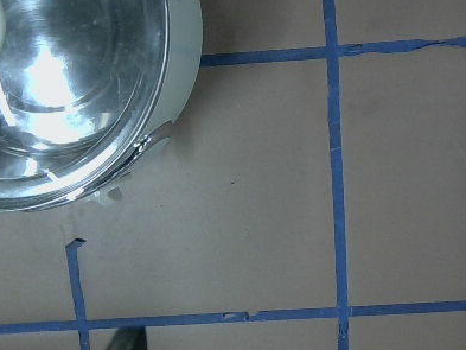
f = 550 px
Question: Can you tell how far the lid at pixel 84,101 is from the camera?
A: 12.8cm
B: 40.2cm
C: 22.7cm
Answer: B: 40.2cm

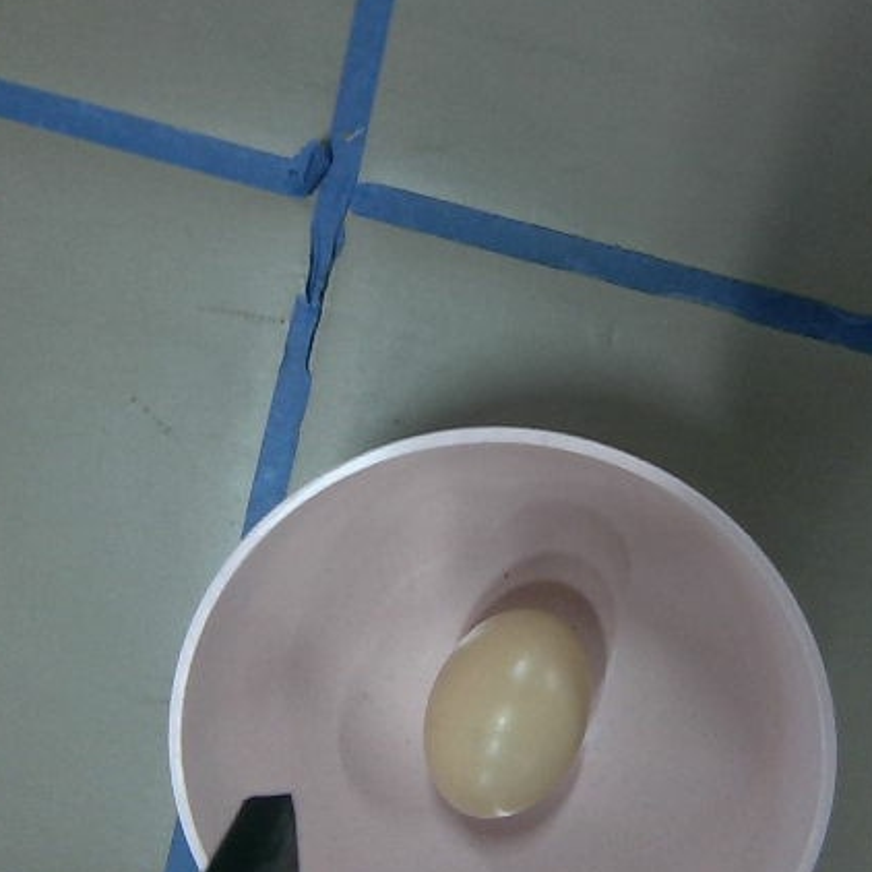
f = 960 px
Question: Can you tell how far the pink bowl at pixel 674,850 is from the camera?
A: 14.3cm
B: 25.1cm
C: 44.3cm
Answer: B: 25.1cm

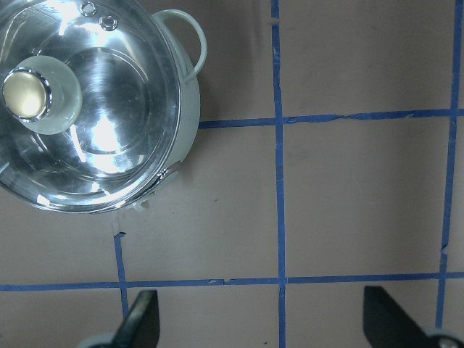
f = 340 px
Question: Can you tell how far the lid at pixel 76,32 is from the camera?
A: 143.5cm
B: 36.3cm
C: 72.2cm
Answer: B: 36.3cm

